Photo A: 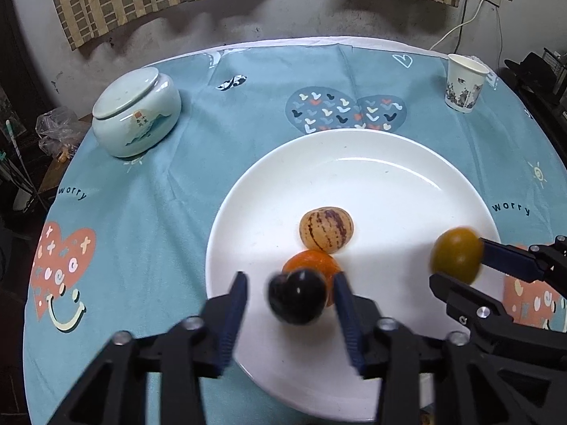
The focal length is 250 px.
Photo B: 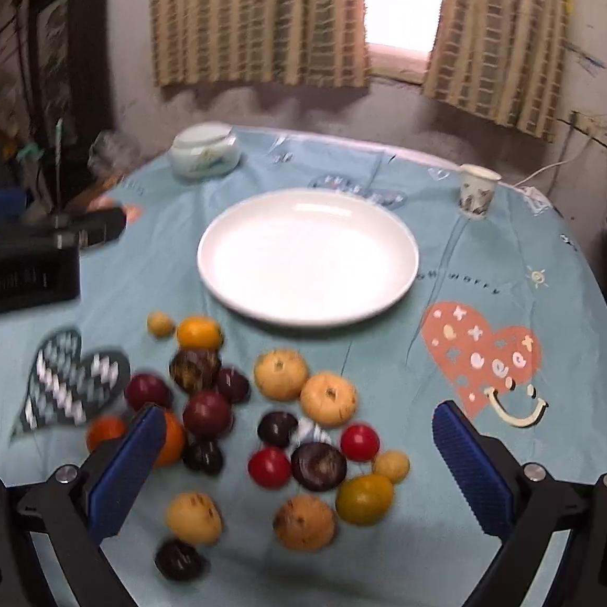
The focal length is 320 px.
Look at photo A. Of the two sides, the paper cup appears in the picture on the right.
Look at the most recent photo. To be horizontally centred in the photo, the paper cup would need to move left.
